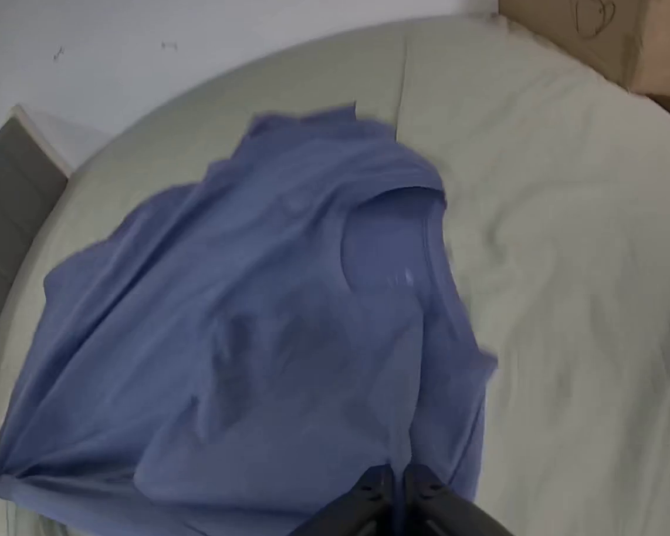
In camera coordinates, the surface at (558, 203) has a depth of 24.1 cm.
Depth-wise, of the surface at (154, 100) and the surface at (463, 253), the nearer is the surface at (463, 253).
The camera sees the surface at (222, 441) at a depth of 20.8 cm.
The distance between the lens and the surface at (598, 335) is 16.8 cm.
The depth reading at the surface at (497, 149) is 30.0 cm.
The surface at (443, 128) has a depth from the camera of 34.2 cm.
